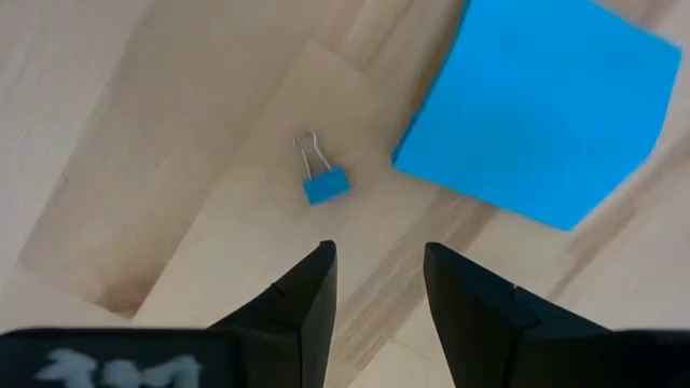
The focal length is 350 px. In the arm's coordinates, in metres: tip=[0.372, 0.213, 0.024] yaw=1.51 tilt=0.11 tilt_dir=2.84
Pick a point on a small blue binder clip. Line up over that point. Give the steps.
Small blue binder clip: at (322, 184)
Going straight down, the gripper lands at: (372, 226)
Error right in the image ~ -0.018 m
Error up in the image ~ 0.018 m
Image right, in the arm's axes = (cos(yaw), sin(yaw)) = (cos(1.51), sin(1.51)) = (0.061, 0.998)
Image up, in the arm's axes = (-sin(yaw), cos(yaw)) = (-0.998, 0.061)
Move = error right * image right + error up * image up = -0.018 * (0.061, 0.998) + 0.018 * (-0.998, 0.061) = (-0.019, -0.017) m
New position = tip + move = (0.372, 0.213) + (-0.019, -0.017) = (0.353, 0.196) m
Length of the move = sqrt((-0.019)**2 + (-0.017)**2) = 0.025 m
Lined up already (within 0.02 m)? 0.025 >= 0.02, so no
